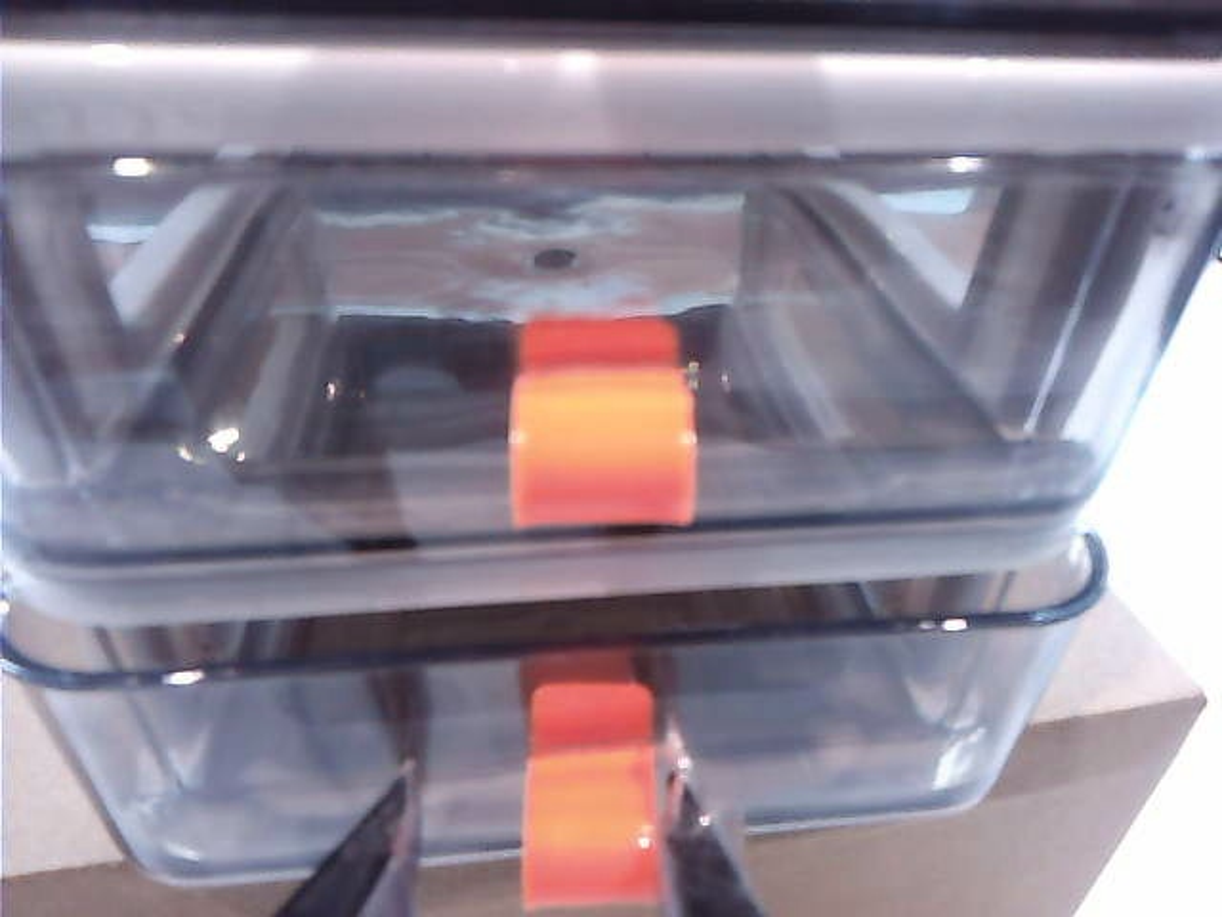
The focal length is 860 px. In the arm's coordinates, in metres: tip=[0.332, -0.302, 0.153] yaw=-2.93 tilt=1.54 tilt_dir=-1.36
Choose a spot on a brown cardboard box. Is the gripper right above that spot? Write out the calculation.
Brown cardboard box: pixel (1024, 854)
Going straight down, the gripper lands at: (542, 808)
Offset right in the picture ~ 0.091 m
Offset up in the picture ~ 0.047 m (measured parallel to the ground, though from here the point appears below the landing spot)
Picture right, in the arm's axes = (cos(yaw), sin(yaw)) = (cos(-2.93), sin(-2.93)) = (-0.978, -0.210)
Picture up, in the arm's axes = (-sin(yaw), cos(yaw)) = (0.210, -0.978)
Move = offset right * picture right + offset up * picture up = 0.091 * (-0.978, -0.210) + 0.047 * (0.210, -0.978) = (-0.079, -0.065) m
Goal = tip + move = (0.332, -0.302) + (-0.079, -0.065) = (0.253, -0.367) m
Distance to move = sqrt((-0.079)**2 + (-0.065)**2) = 0.102 m
Lined up (within 0.02 m)? 0.102 >= 0.02, so no
